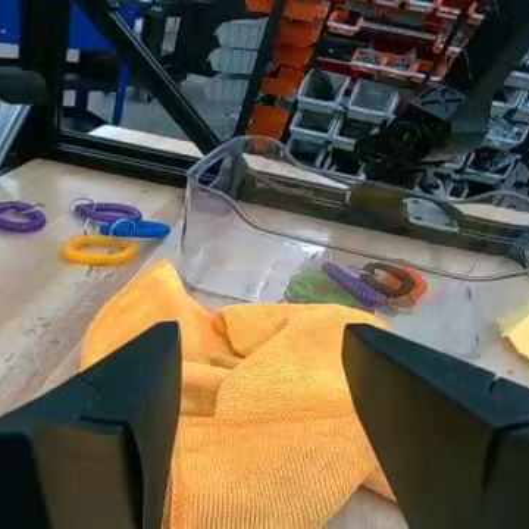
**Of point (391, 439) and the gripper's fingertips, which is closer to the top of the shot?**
The gripper's fingertips are closer to the top edge than point (391, 439).

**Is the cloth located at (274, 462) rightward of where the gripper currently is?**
yep

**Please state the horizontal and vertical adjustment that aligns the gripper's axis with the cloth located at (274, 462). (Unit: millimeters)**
You'd move 23 millimeters right and 120 millimeters down.

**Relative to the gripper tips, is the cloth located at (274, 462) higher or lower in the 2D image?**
The cloth located at (274, 462) is lower in the 2D image.

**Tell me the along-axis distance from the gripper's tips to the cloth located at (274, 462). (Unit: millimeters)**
That'd be 92 millimeters.

